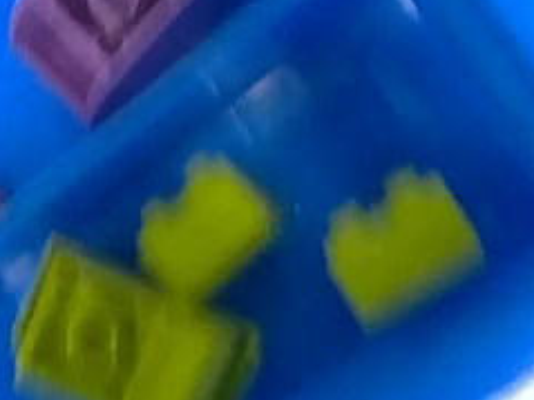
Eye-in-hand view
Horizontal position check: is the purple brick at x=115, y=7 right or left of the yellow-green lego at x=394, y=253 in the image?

left

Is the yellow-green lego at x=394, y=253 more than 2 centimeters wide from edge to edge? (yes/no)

Yes

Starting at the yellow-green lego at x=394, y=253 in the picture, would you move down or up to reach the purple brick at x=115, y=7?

up

